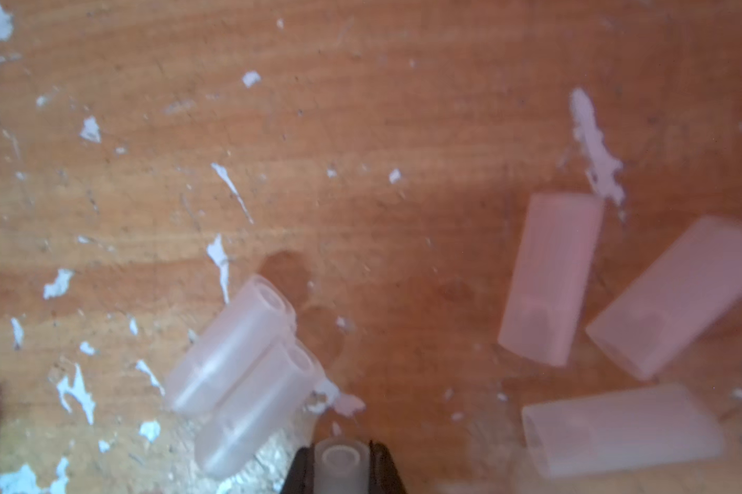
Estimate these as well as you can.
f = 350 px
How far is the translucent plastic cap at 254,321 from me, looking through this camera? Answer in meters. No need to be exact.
roughly 0.09 meters
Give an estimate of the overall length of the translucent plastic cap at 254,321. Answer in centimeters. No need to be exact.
roughly 4 centimeters
